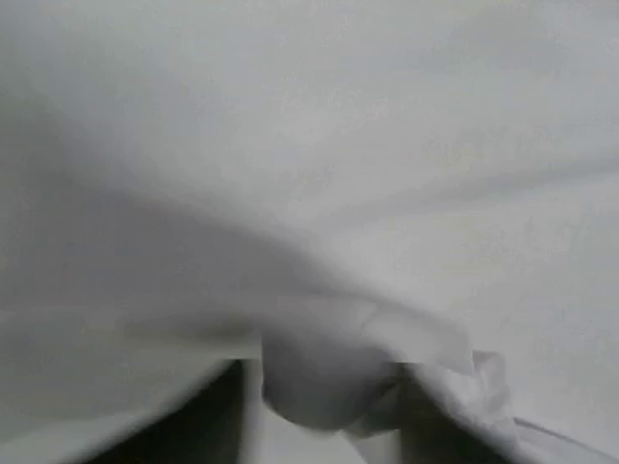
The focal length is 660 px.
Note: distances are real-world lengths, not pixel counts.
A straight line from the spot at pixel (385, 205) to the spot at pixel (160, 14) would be 4.1 inches long.
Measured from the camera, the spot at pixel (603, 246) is 11.6 inches away.
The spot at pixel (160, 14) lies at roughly 8.5 inches from the camera.
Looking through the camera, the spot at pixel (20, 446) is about 9.6 inches away.
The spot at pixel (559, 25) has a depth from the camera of 10.0 inches.
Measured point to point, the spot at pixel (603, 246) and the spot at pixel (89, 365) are 8.9 inches apart.
